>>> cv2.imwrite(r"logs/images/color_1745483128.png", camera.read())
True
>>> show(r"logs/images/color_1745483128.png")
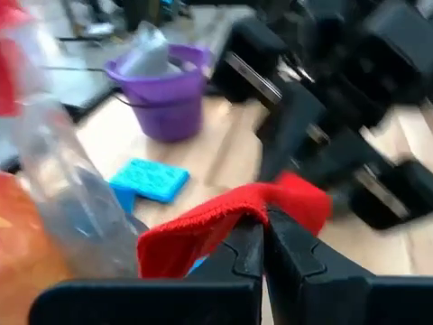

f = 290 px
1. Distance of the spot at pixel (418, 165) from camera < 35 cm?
yes
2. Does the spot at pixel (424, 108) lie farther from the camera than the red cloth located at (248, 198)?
yes
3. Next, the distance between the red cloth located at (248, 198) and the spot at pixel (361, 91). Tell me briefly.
I get 13.6 cm.
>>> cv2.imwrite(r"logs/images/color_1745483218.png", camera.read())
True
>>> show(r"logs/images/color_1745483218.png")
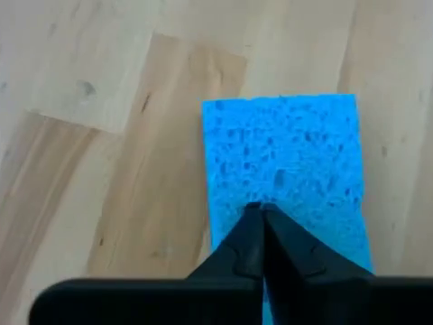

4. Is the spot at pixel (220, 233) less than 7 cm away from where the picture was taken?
no
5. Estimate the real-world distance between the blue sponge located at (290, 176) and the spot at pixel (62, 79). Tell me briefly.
I get 9.9 cm.
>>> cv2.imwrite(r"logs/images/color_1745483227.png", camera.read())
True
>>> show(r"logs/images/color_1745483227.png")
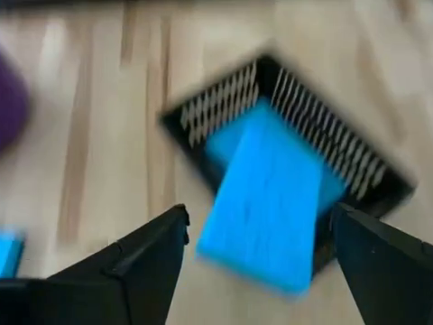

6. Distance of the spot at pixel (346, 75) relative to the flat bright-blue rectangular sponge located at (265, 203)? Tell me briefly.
roughly 18.9 cm
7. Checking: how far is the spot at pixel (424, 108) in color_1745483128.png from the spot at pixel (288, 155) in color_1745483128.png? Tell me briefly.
53.9 cm or so.
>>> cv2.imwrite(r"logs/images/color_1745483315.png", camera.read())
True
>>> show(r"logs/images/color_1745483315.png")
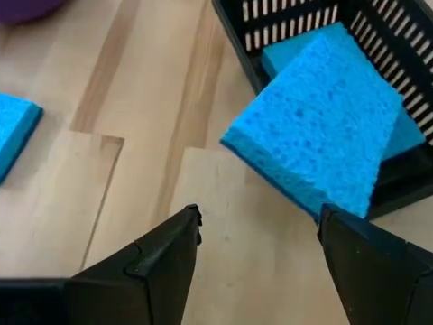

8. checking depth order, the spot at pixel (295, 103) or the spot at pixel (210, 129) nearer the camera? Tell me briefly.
The spot at pixel (295, 103) is nearer the lens.
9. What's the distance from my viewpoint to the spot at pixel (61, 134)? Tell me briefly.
Looks like 21.4 cm.
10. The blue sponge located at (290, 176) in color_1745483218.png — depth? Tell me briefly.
10.5 cm from the camera.
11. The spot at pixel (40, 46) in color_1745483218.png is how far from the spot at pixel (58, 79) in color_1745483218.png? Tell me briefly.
My estimate is 1.6 cm.
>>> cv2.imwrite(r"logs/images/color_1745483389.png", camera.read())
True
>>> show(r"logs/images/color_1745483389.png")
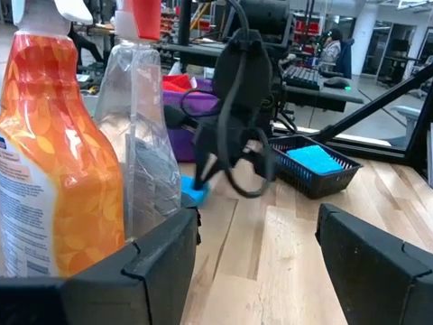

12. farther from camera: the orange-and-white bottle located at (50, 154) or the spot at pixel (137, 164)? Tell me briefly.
I'd go with the spot at pixel (137, 164).
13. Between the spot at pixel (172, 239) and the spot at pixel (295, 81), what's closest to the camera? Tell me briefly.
It looks like the spot at pixel (172, 239) is nearer.
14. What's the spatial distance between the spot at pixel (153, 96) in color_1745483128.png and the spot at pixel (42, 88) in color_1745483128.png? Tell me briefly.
24.7 cm
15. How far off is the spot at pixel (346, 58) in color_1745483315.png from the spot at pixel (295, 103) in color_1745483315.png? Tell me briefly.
5.7 cm
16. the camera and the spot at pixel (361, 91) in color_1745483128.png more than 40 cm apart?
no
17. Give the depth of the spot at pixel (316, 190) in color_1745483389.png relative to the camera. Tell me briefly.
Its depth is about 46.3 cm.
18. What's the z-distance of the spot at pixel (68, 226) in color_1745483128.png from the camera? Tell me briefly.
Somewhere near 22.7 cm.
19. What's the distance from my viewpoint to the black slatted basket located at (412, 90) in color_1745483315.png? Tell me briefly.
I'd say 18.0 cm.
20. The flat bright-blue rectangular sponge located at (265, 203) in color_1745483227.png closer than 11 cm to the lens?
no
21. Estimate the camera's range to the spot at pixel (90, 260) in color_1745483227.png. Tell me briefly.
6.7 cm, roughly.
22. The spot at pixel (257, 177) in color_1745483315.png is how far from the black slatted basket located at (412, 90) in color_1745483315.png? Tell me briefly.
About 11.5 cm apart.
